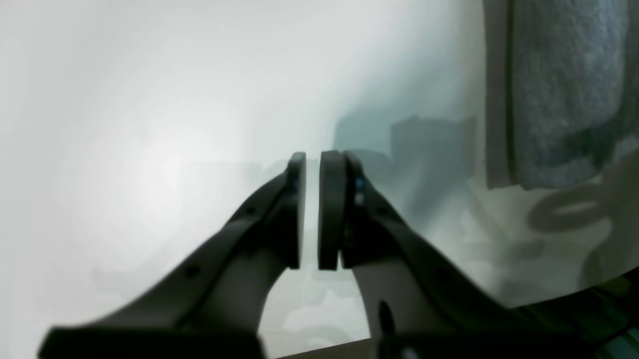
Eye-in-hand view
distance from camera to the surface at (181, 144) in millimetres? No need to be exact.
That's 153 mm.
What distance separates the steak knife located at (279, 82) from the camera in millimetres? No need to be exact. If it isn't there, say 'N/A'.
N/A
Can you see a white table? Yes or no?
yes
Can you measure the surface at (403, 79) to the surface at (22, 180) in millimetres? No need to be exact.
They're about 226 mm apart.
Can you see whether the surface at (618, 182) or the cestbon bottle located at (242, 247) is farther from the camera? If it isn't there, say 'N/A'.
N/A
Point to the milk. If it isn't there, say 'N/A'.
N/A
